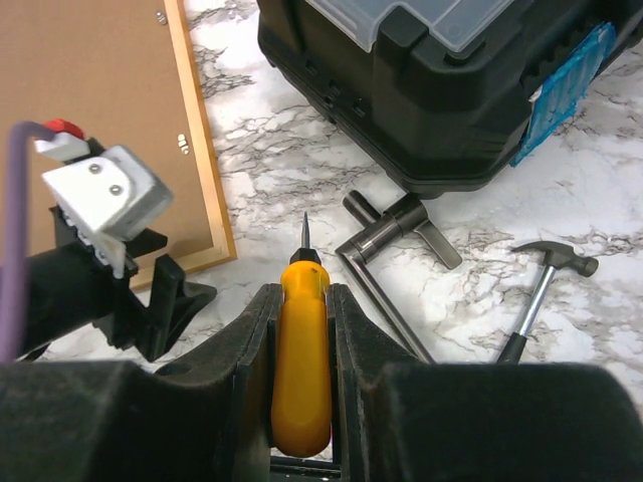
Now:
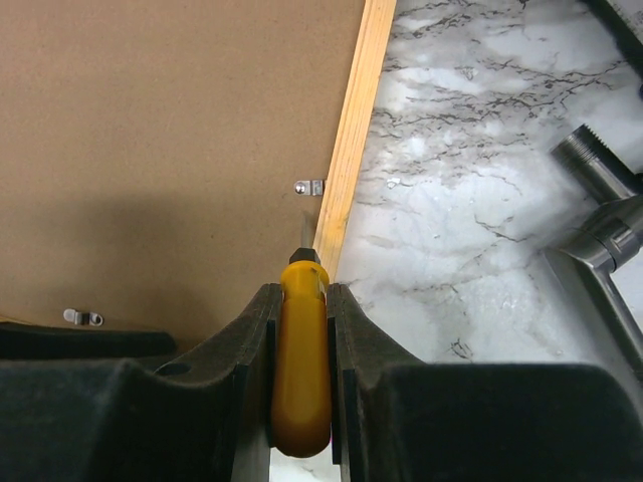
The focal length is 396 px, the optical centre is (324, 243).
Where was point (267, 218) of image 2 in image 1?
[200, 247]
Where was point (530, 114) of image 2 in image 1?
[336, 188]
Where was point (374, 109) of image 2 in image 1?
[257, 191]
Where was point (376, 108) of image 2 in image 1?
[258, 190]
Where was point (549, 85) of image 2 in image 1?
[344, 174]
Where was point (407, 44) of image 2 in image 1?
[273, 159]
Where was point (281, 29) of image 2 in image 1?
[211, 155]
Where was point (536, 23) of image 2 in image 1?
[335, 145]
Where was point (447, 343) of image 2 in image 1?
hidden
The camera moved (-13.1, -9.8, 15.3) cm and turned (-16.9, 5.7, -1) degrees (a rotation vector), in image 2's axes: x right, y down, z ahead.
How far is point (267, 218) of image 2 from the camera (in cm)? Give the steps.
In image 1: (200, 247)
Lens distortion: small
With the camera's turn undone = (200, 247) rotated by (16.9, -5.7, 1) degrees = (149, 122)
Shift in x = 149 − 267 = -118 px
Pixels from centre = 149 − 324 = -175 px
Depth = (focal length × move right − pixels from centre × move ahead) ÷ shift = (396 × (-13.1) − (-175) × 15.3) ÷ (-118) = (-5187.6 − (-2677.5)) ÷ (-118) = -2510.1 ÷ (-118) = 21.3 cm
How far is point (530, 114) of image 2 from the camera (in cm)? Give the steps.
In image 1: (336, 188)
Lens distortion: small
With the camera's turn undone = (336, 188) rotated by (16.9, -5.7, 1) degrees = (298, 60)
Shift in x = 298 − 530 = -232 px
Pixels from centre = 298 − 324 = -26 px
Depth = (focal length × move right − pixels from centre × move ahead) ÷ shift = (396 × (-13.1) − (-26) × 15.3) ÷ (-232) = (-5187.6 − (-397.8)) ÷ (-232) = -4789.8 ÷ (-232) = 20.6 cm
